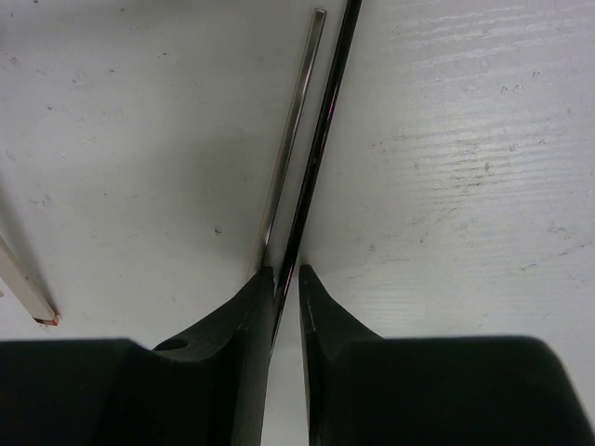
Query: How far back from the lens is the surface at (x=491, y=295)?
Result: Depth: 0.147 metres.
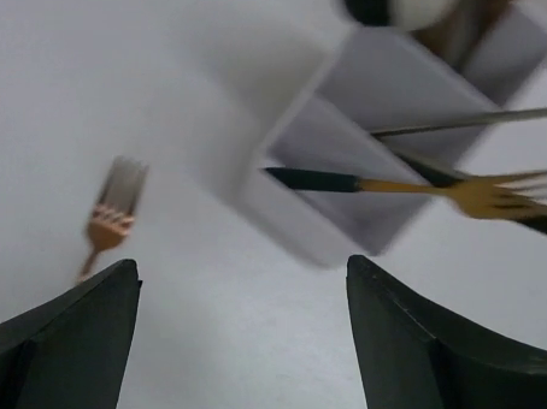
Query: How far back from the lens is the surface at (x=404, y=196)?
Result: Depth: 0.281 metres.
